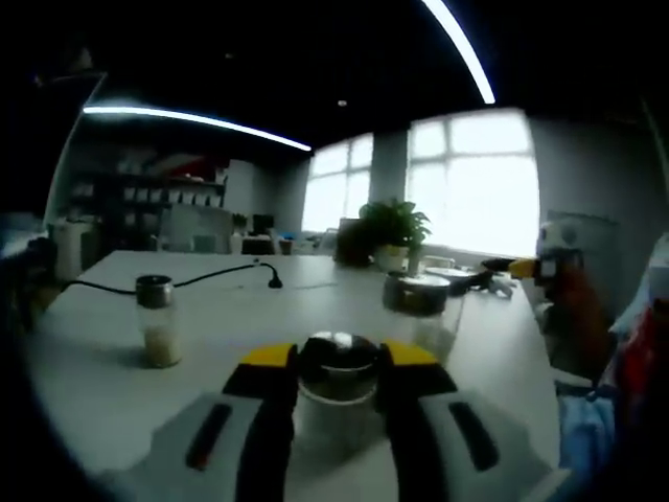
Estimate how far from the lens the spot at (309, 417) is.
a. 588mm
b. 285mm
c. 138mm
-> c
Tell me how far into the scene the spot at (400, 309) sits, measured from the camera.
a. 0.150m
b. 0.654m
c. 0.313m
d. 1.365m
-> a
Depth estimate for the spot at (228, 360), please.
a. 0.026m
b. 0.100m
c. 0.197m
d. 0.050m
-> c
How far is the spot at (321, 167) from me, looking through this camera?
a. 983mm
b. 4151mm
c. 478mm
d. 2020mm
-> b
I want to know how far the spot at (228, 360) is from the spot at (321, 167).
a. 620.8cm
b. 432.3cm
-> b
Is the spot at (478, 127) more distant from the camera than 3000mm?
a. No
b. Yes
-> a
